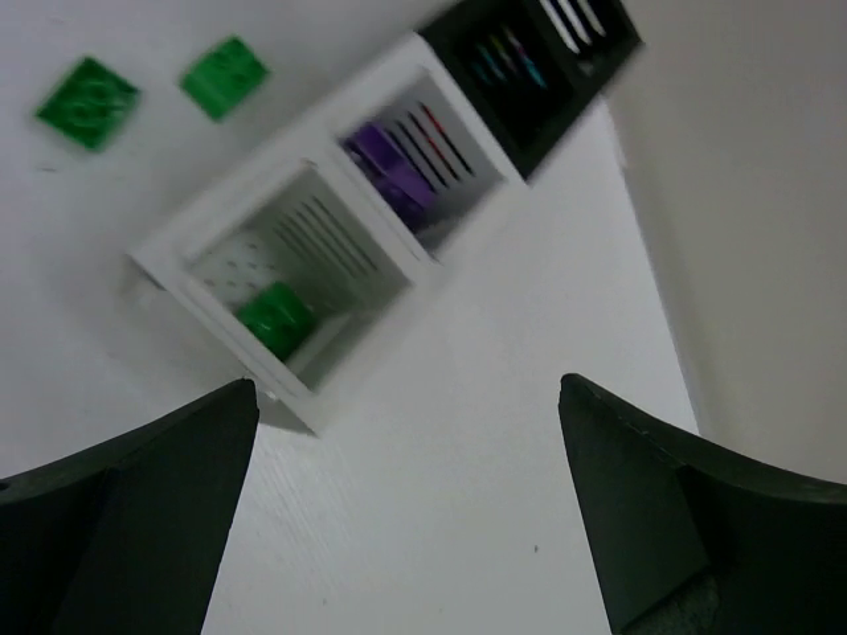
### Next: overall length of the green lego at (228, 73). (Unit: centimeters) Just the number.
4.9

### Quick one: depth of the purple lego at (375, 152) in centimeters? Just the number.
29.3

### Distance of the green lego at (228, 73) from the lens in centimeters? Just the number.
32.9

